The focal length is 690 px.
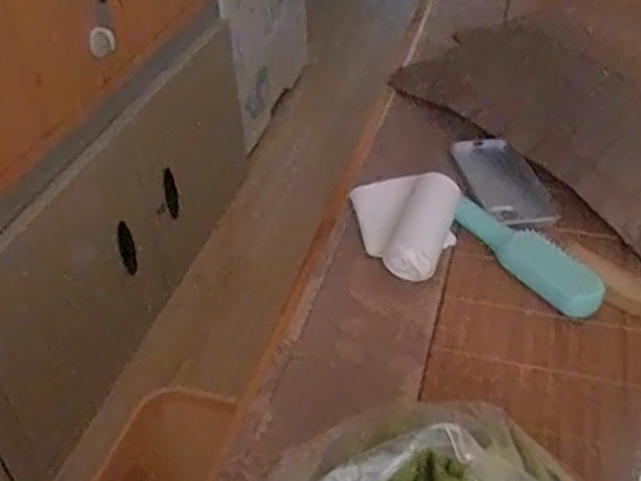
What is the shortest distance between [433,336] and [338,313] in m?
0.081

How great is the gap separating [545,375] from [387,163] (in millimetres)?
371

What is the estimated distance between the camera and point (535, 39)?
792 mm

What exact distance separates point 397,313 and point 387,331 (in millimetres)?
23

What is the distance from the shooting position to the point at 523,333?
1.867ft

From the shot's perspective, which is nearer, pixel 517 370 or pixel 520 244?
pixel 517 370

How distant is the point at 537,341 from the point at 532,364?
25 millimetres

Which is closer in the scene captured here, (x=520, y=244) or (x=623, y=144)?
(x=520, y=244)

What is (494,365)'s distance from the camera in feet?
1.788

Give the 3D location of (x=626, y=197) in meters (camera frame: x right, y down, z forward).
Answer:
(0.299, -0.042, 0.670)

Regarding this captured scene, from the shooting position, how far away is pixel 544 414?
513 mm

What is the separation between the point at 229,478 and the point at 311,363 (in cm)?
11.1

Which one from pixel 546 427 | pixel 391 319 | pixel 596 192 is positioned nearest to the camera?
pixel 546 427

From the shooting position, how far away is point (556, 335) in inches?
22.24

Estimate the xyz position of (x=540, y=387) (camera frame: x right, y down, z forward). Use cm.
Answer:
(17.0, 11.4, 52.9)

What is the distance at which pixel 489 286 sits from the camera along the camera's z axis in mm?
608

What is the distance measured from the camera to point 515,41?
2.620ft

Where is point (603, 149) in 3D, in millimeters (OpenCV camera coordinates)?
(293, -94, 710)

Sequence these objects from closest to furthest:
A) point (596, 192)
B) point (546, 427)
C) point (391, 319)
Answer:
point (546, 427)
point (391, 319)
point (596, 192)

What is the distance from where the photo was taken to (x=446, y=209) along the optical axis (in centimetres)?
62.6

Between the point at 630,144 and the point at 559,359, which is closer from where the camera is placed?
the point at 559,359

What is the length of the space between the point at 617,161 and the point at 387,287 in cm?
28.4

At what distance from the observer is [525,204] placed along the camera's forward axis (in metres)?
0.713
